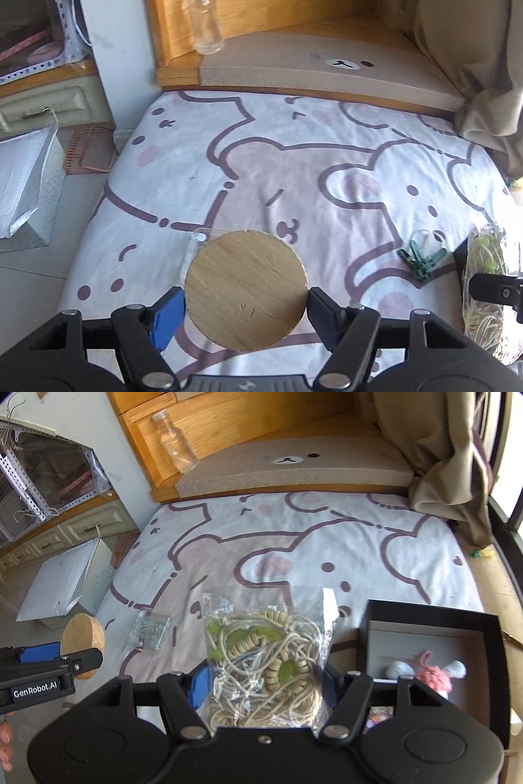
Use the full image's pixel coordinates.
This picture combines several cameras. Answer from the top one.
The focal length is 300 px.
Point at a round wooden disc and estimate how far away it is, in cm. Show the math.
Location: (245, 290)
Endpoints: (241, 230), (246, 352)
Size in the image = √((246 − 241)² + (352 − 230)²) = 122 px
Real size ≈ 6.4 cm
Depth = focal length × real size / size in the image = 300 × 6.4 / 122 = 15.7 cm
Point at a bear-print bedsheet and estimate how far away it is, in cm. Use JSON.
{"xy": [327, 155], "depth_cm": 43.1}
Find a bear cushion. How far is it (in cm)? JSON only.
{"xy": [327, 62], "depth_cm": 49.9}
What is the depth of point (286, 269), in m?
0.151
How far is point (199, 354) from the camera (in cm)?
27.2
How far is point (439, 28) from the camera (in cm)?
49.9
